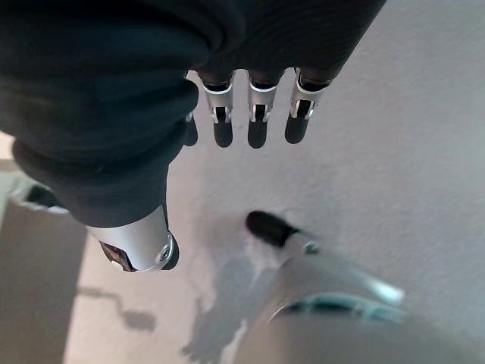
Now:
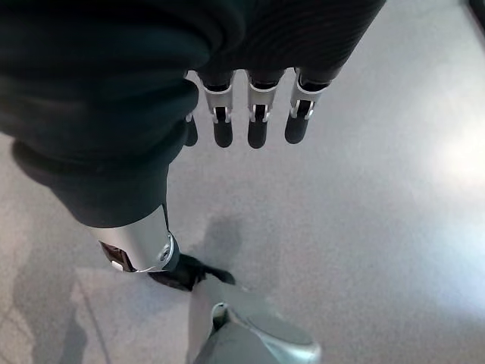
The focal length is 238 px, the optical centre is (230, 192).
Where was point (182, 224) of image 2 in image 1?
[276, 190]
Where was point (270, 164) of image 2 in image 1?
[372, 144]
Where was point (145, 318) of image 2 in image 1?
[239, 260]
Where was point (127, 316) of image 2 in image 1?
[225, 256]
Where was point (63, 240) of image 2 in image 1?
[184, 188]
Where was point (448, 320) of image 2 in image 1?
out of view
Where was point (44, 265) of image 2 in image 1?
[169, 205]
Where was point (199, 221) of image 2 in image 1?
[292, 189]
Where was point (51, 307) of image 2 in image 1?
hidden
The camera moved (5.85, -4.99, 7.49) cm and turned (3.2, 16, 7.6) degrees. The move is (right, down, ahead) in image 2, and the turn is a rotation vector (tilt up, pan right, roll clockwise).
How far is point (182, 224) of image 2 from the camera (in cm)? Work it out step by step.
In image 1: (276, 190)
Lens distortion: small
Without the rotation = (276, 190) rotated by (-3.2, -16, -7.6) degrees = (209, 202)
Shift in x = 209 − 182 = 27 px
Pixels from centre = 209 − 230 = -21 px
Depth = (focal length × move right − pixels from centre × move ahead) / shift = (238 × 5.85 − (-21) × 7.49) / 27 = (1392.3 − (-157.29)) / 27 = 1549.59 / 27 = 57.4 cm
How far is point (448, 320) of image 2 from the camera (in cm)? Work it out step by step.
In image 1: out of view, so can't triangulate
Estimated depth ≈ 58.7 cm
